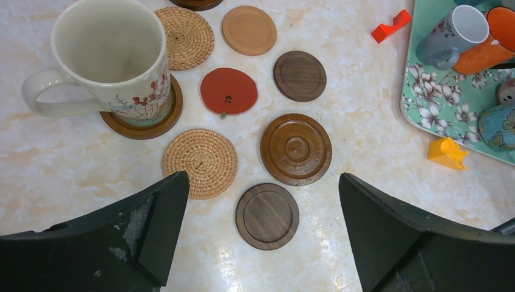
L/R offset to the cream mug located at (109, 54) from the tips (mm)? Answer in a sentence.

Taken left-right from the claw, the cream mug located at (109, 54) is located 172 millimeters to the left.

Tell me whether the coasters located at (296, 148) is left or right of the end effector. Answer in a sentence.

Relative to the end effector, the coasters located at (296, 148) falls on the right.

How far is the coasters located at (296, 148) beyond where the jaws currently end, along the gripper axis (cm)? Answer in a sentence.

In the gripper's forward direction, the gap from the tips to the coasters located at (296, 148) measures 17.0 centimeters.

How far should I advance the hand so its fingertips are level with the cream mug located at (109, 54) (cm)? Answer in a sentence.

For the fingertips to be even with the cream mug located at (109, 54), the arm must advance 18.4 centimeters.

